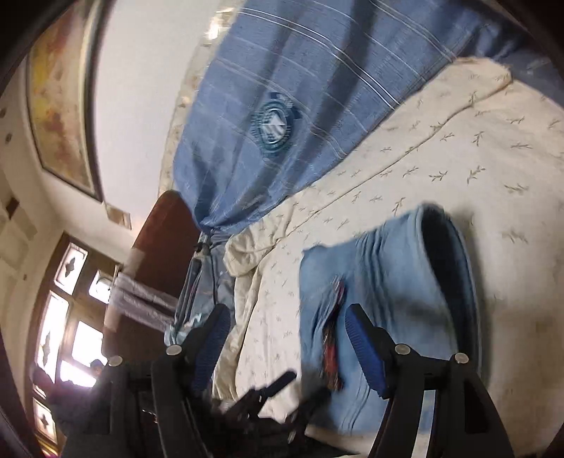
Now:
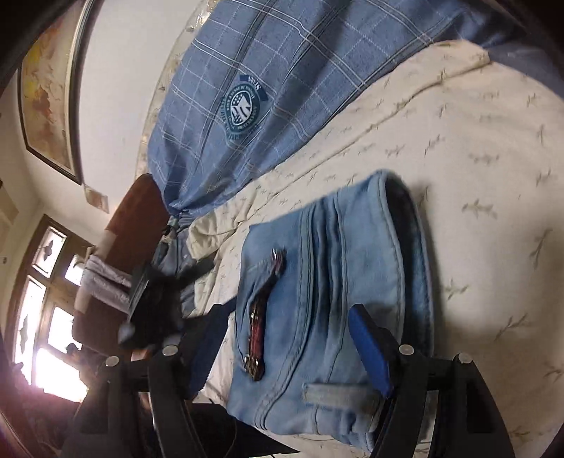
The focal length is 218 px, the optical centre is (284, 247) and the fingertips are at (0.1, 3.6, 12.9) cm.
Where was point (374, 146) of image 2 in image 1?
[417, 169]
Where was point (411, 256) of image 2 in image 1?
[460, 279]
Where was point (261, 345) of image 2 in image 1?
[336, 361]
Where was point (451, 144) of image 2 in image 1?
[490, 173]
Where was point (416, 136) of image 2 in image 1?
[457, 162]
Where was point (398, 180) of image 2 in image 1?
[440, 210]
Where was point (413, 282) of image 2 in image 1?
[464, 301]
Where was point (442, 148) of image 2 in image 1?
[483, 177]
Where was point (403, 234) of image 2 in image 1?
[451, 260]
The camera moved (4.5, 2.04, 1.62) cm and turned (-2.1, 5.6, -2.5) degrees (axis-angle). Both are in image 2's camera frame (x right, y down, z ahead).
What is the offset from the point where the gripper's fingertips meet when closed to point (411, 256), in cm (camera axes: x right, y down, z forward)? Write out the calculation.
Match in image 1: (460, 279)
Lens distortion: too large to triangulate
Depth ~ 12.4 cm
Right of the camera ~ 8.2 cm
Down from the camera ~ 0.6 cm
Offset = (right, down, depth) - fingertips = (8.2, 0.6, 12.4) - (0.1, 3.6, 12.9) = (8.1, -3.0, -0.5) cm
Between the fingers? no
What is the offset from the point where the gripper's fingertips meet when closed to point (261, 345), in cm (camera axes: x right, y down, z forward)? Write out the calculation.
Match in image 1: (336, 361)
Lens distortion: too large to triangulate
Depth ~ 17.9 cm
Right of the camera ~ -2.1 cm
Down from the camera ~ 8.7 cm
Offset = (right, down, depth) - fingertips = (-2.1, 8.7, 17.9) - (0.1, 3.6, 12.9) = (-2.2, 5.1, 5.0) cm
Between the fingers? no
